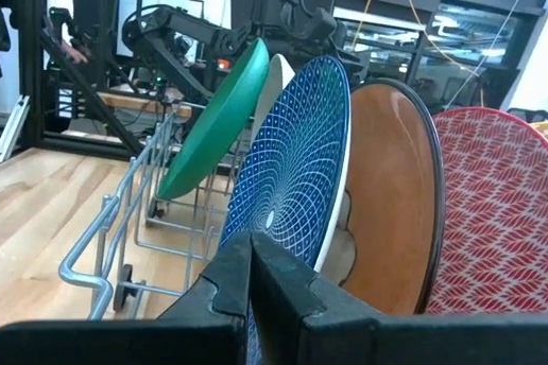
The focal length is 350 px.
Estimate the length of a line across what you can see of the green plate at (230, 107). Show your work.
Real size ≈ 20.8 cm
Opposite edges: (170, 199), (267, 53)
Apparent size = √((267 − 170)² + (199 − 53)²) = 175 px
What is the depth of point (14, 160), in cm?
65.0
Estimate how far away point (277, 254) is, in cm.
8.7
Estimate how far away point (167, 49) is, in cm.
76.1
